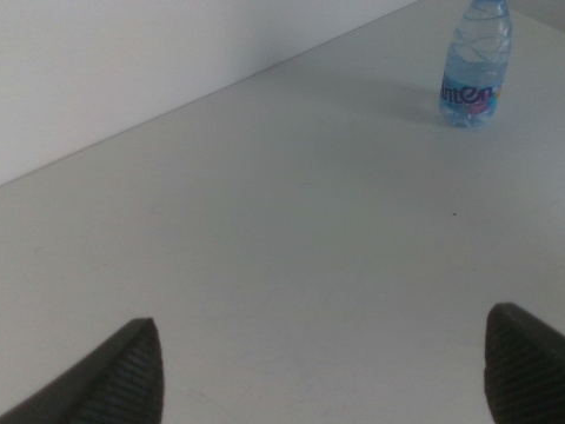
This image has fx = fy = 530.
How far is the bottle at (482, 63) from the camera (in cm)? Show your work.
Actual size ≈ 6.0 cm
Edge pixels: (448, 56), (505, 69)
Apparent size = √((505 − 448)² + (69 − 56)²) = 58 px
Distance = focal length × actual size / apparent size = 530 × 6.0 / 58 = 54.8 cm
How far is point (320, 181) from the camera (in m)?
0.563
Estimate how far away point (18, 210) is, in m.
0.562
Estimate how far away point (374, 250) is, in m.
0.497
